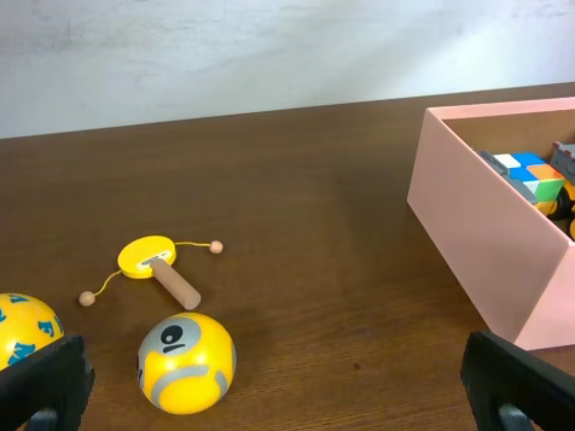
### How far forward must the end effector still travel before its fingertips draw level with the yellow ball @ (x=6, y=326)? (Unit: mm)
Roughly 100 millimeters ahead of the tips.

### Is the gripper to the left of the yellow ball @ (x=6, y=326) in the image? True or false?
False

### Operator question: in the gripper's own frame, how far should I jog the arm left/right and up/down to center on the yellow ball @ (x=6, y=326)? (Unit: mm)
Go 156 millimeters left and 83 millimeters down.

